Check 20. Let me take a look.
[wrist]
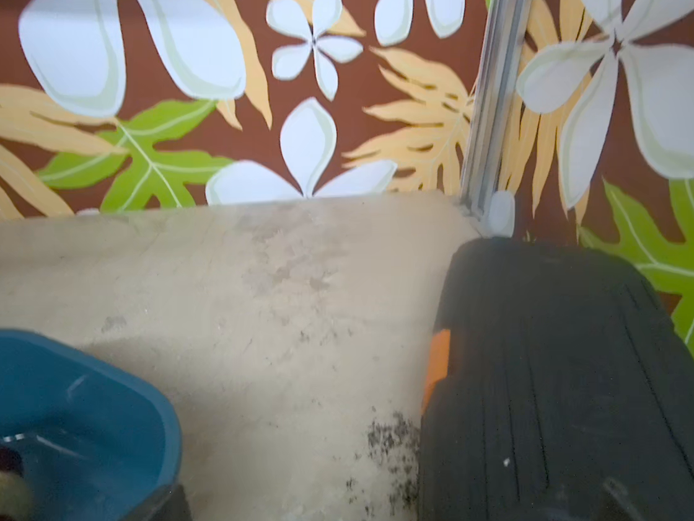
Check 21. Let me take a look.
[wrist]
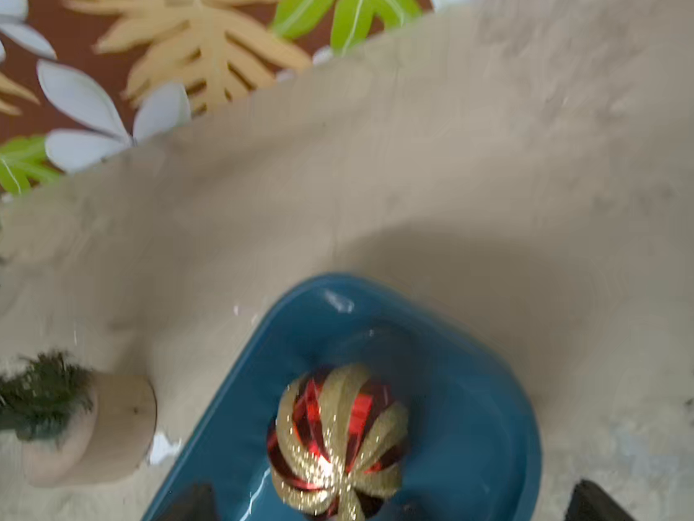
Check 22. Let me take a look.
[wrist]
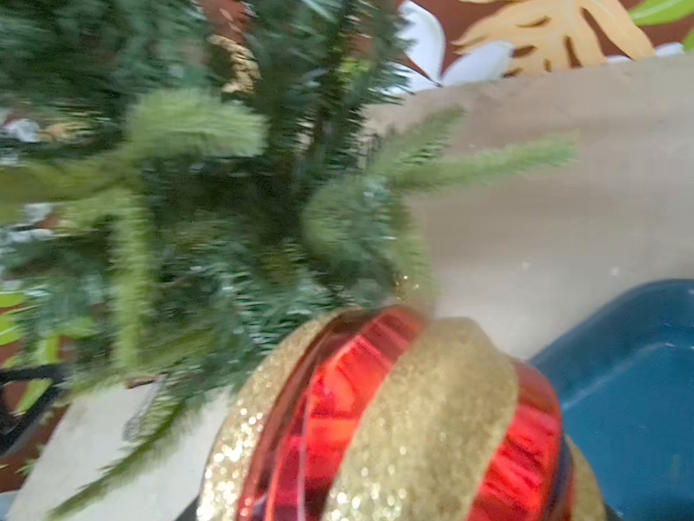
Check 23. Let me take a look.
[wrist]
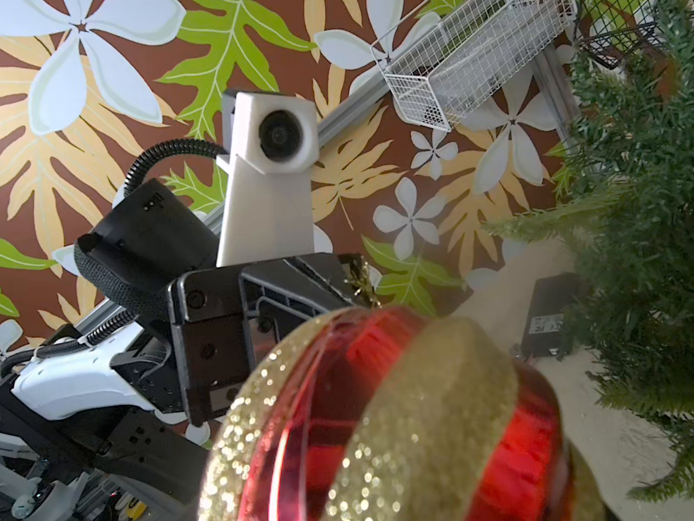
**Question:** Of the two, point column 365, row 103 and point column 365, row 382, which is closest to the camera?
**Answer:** point column 365, row 382

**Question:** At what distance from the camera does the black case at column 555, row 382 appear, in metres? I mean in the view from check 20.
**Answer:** 0.193 meters

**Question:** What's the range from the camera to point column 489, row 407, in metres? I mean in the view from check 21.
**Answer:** 0.228 meters

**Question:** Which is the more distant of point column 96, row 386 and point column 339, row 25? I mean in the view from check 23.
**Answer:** point column 339, row 25

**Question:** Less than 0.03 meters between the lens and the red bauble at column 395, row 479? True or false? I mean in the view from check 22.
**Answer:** false

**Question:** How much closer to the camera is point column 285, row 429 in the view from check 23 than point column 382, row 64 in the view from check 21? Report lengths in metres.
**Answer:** 0.317 meters

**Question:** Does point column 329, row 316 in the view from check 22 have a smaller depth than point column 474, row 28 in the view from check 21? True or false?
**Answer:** true

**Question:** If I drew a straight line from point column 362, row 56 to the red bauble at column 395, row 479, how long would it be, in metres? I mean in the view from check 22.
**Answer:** 0.206 meters

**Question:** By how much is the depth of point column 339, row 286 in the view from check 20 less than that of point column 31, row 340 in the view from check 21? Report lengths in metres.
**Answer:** 0.096 meters

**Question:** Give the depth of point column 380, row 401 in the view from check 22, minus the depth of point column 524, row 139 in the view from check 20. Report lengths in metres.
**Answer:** -0.409 meters

